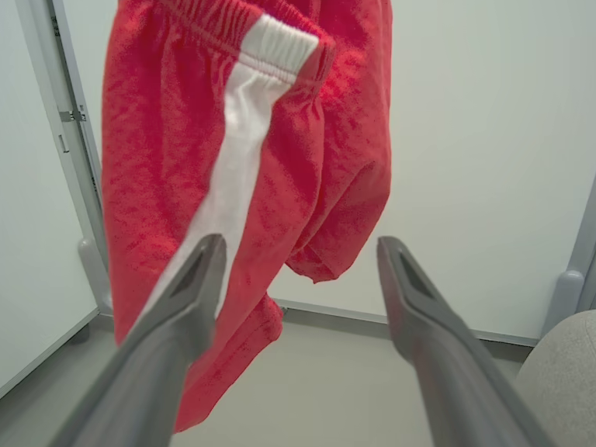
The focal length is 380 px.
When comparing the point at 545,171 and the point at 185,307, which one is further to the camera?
the point at 545,171

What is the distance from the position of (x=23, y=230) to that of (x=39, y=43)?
34.5 cm

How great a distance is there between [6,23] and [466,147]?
79.8 centimetres

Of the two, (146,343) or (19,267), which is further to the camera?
(19,267)

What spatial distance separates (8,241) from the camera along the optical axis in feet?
2.112

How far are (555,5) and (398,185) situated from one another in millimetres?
336

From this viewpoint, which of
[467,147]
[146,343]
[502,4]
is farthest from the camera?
[467,147]

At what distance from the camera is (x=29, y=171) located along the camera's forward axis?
0.677 metres

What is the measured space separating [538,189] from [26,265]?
36.20 inches

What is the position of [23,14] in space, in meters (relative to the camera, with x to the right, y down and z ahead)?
(-0.480, -0.367, 0.650)

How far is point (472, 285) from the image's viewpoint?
0.726 meters

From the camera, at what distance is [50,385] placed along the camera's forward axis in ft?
2.490

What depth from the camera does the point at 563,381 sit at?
372 millimetres

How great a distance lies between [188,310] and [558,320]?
0.805m

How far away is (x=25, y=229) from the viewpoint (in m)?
0.677

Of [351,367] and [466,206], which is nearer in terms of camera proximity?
[466,206]

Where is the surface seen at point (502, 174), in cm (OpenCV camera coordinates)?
(34.2, -8.2, 64.0)

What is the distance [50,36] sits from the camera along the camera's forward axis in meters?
0.711

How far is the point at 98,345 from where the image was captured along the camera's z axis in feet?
2.841

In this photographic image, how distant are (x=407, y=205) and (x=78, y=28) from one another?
73.2cm

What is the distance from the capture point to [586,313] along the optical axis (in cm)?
42.7

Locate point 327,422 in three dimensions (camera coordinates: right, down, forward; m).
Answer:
(0.055, 0.363, 0.667)

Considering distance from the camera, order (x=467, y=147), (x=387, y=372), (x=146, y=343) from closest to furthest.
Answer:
1. (x=146, y=343)
2. (x=467, y=147)
3. (x=387, y=372)
